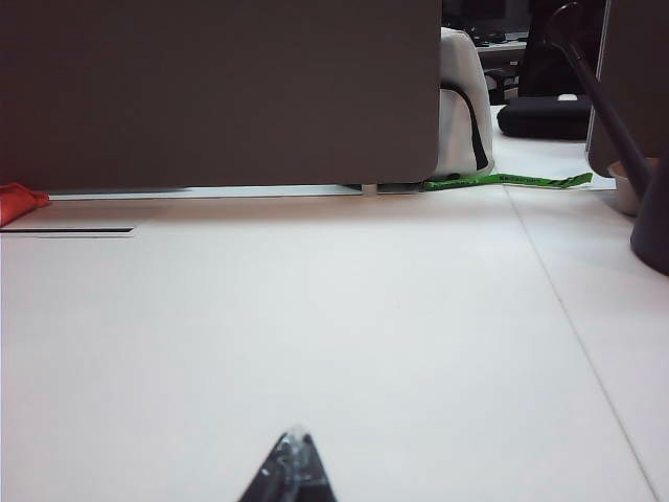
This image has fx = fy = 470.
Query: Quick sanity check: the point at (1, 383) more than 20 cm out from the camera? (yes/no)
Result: Yes
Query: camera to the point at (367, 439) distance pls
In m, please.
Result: The depth is 0.304 m.
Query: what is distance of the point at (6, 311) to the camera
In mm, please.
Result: That's 484 mm.
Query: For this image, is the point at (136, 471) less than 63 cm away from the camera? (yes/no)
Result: Yes
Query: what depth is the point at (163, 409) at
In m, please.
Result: I'd estimate 0.341 m.
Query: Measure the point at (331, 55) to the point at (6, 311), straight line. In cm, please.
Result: ~48.2 cm
